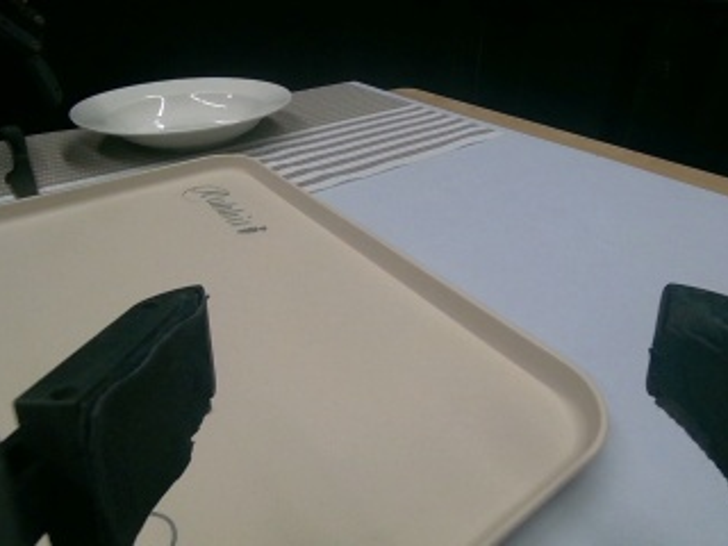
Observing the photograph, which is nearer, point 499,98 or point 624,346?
point 624,346

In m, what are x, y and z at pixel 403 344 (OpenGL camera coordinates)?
(0.020, -0.035, -0.244)

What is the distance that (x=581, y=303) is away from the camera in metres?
0.275

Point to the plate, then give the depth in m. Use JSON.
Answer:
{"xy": [178, 110], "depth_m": 0.561}

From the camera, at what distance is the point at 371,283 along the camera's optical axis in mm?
287

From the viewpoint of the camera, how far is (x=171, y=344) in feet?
0.247

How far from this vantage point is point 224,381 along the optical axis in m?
0.230

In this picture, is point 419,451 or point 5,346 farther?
point 5,346

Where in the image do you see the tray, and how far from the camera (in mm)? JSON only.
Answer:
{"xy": [246, 296], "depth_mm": 281}

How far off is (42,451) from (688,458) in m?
0.218

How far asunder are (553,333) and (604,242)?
0.112 m

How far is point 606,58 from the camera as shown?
3.848ft

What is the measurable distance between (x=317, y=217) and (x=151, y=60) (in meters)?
0.523

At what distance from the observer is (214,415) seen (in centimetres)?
21.3

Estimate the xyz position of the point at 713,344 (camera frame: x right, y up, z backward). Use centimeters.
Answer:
(5.5, -1.1, -7.5)

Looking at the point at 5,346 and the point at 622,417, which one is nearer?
the point at 622,417

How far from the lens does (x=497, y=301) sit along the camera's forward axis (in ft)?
0.915

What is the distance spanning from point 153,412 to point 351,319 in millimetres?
191

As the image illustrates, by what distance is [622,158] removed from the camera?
18.05 inches
